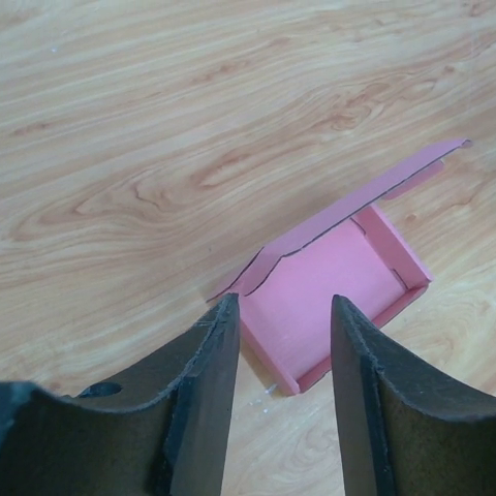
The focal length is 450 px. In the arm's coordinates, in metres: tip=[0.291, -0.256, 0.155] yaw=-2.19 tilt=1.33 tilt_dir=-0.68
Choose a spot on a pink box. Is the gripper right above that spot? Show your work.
Pink box: at (345, 255)
Where the gripper would land: (227, 373)
Error right in the image ≈ 0.082 m
Error up in the image ≈ 0.089 m
Image right, in the arm's axes = (cos(yaw), sin(yaw)) = (cos(-2.19), sin(-2.19)) = (-0.580, -0.814)
Image up, in the arm's axes = (-sin(yaw), cos(yaw)) = (0.814, -0.580)
Move = error right · image right + error up · image up = 0.082 · (-0.580, -0.814) + 0.089 · (0.814, -0.580) = (0.025, -0.118) m
Target = tip + move = (0.291, -0.256) + (0.025, -0.118) = (0.316, -0.374) m
Distance to move = √(0.025² + (-0.118)²) = 0.121 m
Lined up (within 0.02 m)? 0.121 ≥ 0.02, so no
